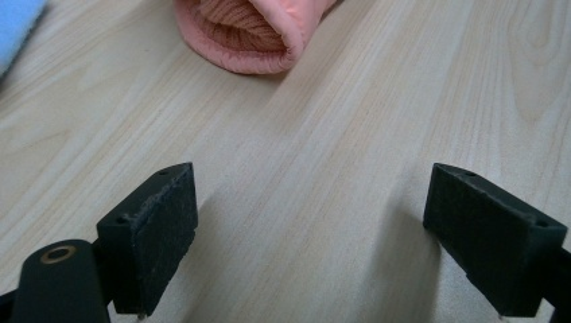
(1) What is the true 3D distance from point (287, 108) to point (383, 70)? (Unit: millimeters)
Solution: 51 millimetres
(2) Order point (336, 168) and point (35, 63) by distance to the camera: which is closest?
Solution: Point (336, 168)
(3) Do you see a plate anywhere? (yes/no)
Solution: No
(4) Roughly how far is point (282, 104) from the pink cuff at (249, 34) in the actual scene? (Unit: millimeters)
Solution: 32 millimetres
